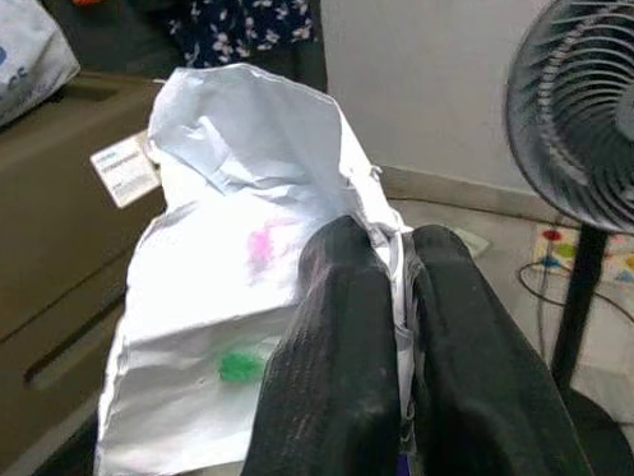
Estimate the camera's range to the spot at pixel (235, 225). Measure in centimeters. 12.5 centimeters
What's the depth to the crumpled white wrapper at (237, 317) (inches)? 4.3 inches
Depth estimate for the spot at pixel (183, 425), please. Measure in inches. 4.3 inches
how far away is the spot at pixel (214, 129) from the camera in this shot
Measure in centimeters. 12.8 centimeters
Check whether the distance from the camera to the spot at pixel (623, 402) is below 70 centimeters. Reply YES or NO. NO
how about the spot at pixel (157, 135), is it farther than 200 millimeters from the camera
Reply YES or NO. NO
